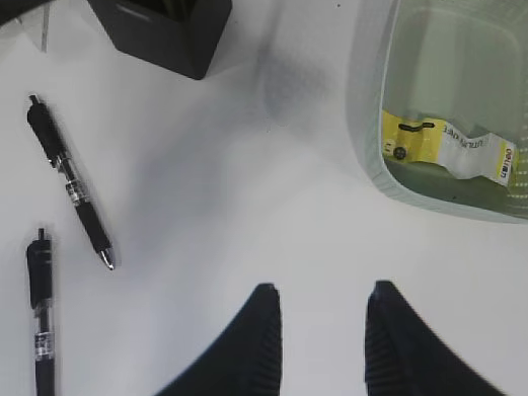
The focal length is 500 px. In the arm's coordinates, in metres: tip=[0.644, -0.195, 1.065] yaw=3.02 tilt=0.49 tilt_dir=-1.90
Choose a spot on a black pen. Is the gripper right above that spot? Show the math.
Black pen: at (39, 117)
Going straight down, the gripper lands at: (277, 243)
Gap right in the picture ≈ -0.178 m
Gap up in the picture ≈ 0.097 m
Picture right, in the arm's axes = (cos(yaw), sin(yaw)) = (cos(3.02), sin(3.02)) = (-0.993, 0.121)
Picture up, in the arm's axes = (-sin(yaw), cos(yaw)) = (-0.121, -0.993)
Move = gap right × picture right + gap up × picture up = -0.178 × (-0.993, 0.121) + 0.097 × (-0.121, -0.993) = (0.165, -0.118) m
New position = tip + move = (0.644, -0.195) + (0.165, -0.118) = (0.809, -0.313) m
Distance to move = √(0.165² + (-0.118)²) = 0.203 m
Lined up (within 0.02 m)? 0.203 ≥ 0.02, so no
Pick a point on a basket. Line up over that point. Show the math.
Basket: at (497, 52)
Going straight down, the gripper lands at: (277, 243)
Gap right in the picture ≈ 0.197 m
Gap up in the picture ≈ 0.168 m
Picture right, in the arm's axes = (cos(yaw), sin(yaw)) = (cos(3.02), sin(3.02)) = (-0.993, 0.121)
Picture up, in the arm's axes = (-sin(yaw), cos(yaw)) = (-0.121, -0.993)
Move = gap right × picture right + gap up × picture up = 0.197 × (-0.993, 0.121) + 0.168 × (-0.121, -0.993) = (-0.216, -0.143) m
New position = tip + move = (0.644, -0.195) + (-0.216, -0.143) = (0.428, -0.338) m
Distance to move = √((-0.216)² + (-0.143)²) = 0.259 m
Lined up to begin with (within 0.02 m)? 0.259 ≥ 0.02, so no
